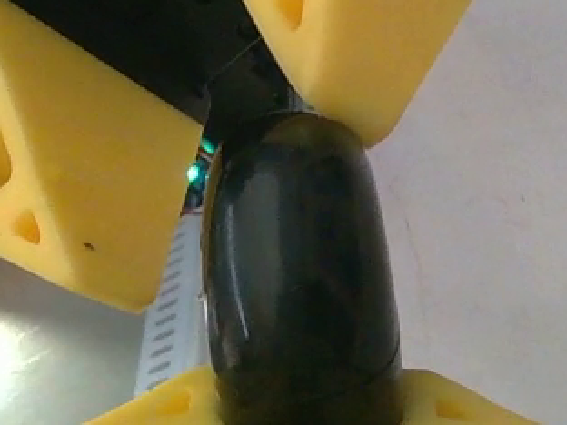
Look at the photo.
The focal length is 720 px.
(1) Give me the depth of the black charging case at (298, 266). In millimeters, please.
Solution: 69 millimeters
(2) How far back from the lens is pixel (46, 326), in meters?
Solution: 0.539 meters
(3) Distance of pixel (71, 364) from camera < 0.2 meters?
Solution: no
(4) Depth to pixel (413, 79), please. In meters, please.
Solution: 0.092 meters
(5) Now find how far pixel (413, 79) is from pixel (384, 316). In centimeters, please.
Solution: 3.5 centimeters
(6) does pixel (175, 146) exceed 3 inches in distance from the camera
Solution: yes
